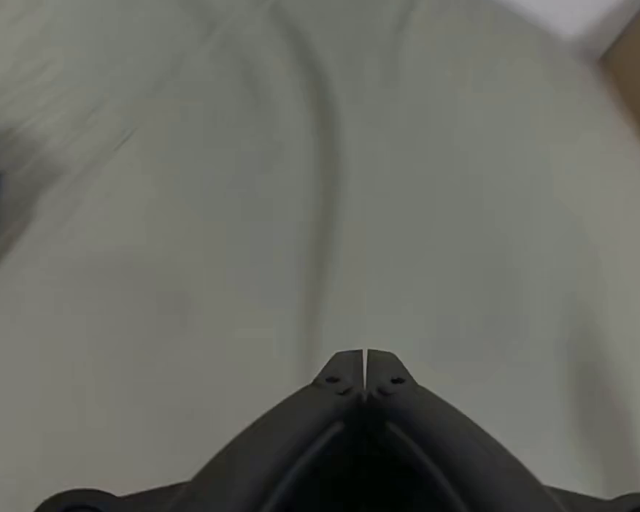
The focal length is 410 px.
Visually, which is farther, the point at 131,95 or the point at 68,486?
the point at 131,95

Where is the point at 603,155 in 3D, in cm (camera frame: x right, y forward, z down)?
(48.7, 58.5, -15.5)

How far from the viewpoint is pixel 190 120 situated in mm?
312

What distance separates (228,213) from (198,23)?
0.227 m

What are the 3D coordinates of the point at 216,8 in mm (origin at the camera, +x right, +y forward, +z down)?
(-121, 391, -264)

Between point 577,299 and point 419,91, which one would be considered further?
point 419,91

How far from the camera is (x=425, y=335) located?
0.296 metres

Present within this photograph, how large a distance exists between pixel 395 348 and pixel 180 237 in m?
0.163

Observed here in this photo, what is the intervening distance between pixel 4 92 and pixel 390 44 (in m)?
0.443

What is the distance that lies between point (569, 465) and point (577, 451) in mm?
17

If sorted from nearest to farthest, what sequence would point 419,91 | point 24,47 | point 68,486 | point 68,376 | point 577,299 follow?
point 68,486
point 68,376
point 24,47
point 577,299
point 419,91

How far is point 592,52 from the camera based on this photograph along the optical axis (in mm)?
944

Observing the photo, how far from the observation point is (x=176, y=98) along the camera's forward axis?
315 mm

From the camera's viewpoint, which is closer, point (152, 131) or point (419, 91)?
point (152, 131)

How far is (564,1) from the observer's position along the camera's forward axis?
841mm

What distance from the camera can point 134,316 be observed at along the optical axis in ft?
0.768

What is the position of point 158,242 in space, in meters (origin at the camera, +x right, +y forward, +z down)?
(-0.105, 0.259, -0.006)

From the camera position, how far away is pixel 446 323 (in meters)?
0.306

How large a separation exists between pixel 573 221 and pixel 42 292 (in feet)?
1.724

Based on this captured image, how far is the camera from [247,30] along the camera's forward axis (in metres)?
0.389

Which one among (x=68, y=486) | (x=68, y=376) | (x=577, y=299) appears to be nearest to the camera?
(x=68, y=486)

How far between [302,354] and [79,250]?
6.06 inches

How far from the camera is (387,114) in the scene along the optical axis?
15.87 inches
